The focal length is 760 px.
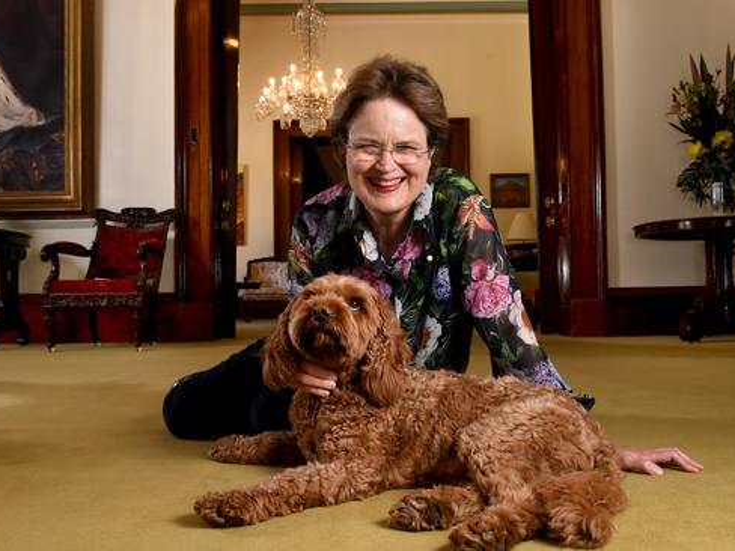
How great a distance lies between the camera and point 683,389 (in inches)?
126

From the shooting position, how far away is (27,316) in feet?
20.4

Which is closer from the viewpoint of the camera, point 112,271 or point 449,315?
point 449,315

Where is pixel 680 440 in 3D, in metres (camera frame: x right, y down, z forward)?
(0.88, 0.47, 2.18)

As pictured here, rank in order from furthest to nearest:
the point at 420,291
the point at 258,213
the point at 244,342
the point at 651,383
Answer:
the point at 258,213 > the point at 244,342 > the point at 651,383 > the point at 420,291

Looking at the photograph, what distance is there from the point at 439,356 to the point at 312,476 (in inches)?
24.5

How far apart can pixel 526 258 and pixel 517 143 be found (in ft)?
8.45

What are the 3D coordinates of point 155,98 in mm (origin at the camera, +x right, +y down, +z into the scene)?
(-1778, -1487, 6366)

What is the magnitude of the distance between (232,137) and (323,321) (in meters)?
5.49

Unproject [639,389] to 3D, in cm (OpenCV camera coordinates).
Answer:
(113, 47, 320)

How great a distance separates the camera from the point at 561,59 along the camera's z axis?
6301 mm

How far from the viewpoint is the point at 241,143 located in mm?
11450

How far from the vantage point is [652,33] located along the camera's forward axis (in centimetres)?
634

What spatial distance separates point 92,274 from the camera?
6.00m

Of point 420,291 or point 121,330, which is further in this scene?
point 121,330

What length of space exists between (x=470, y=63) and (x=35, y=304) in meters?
7.53

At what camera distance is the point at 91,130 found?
20.7ft

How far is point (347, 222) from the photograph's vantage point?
6.38 ft

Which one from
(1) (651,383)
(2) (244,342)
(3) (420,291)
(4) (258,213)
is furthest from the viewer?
(4) (258,213)

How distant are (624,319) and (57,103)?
497 centimetres

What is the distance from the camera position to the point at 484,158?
11.4 metres

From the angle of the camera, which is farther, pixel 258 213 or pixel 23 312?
pixel 258 213

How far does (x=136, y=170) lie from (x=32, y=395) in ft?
11.6
